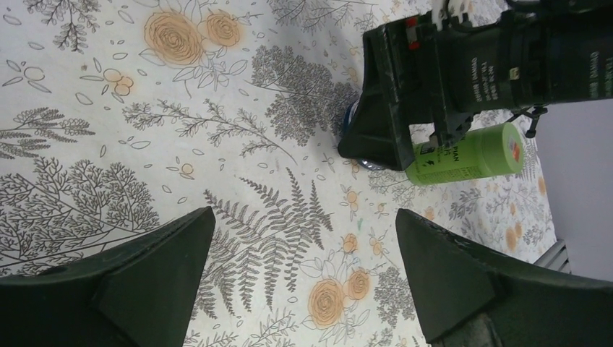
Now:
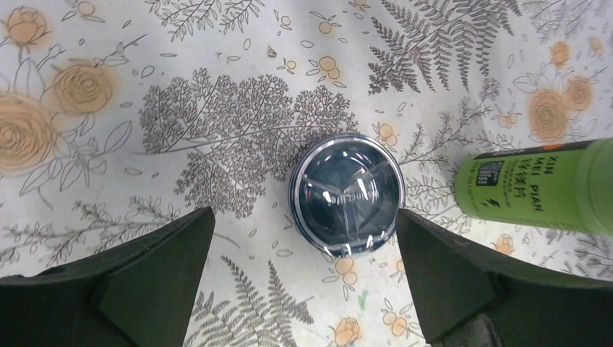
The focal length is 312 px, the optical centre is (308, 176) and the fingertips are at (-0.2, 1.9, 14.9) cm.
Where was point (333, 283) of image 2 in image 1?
[345, 207]
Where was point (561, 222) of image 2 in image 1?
[466, 166]
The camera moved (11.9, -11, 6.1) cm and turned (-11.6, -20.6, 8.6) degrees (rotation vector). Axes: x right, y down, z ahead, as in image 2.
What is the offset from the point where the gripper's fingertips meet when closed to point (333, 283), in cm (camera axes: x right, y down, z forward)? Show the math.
Same point in image 1: (345, 207)
Lens distortion: small
Without the rotation = (345, 207) rotated by (11.6, 20.6, -8.6) degrees = (470, 127)
Shift in y = 127 - 283 = -156 px
Pixels from centre = 127 - 176 = -49 px
Depth = (focal length · move down - pixels from centre · move ahead) / shift = (312 · (-11) - (-49) · 6.1) / (-156) = (-3432 - (-298.9)) / (-156) = -3133.1 / (-156) = 20.1 cm
Right of the camera = (x - centre x) · depth / focal length = (333 - 308) · 20.1 / 312 = 1.6 cm
Down from the camera = (y - centre y) · depth / focal length = (283 - 176) · 20.1 / 312 = 6.9 cm
From the fingertips = (right, down, depth) - fingertips = (1.6, 6.9, 20.1) - (-0.2, 1.9, 14.9) = (1.8, 5.0, 5.2) cm
Would the fingertips close on that exact spot? no
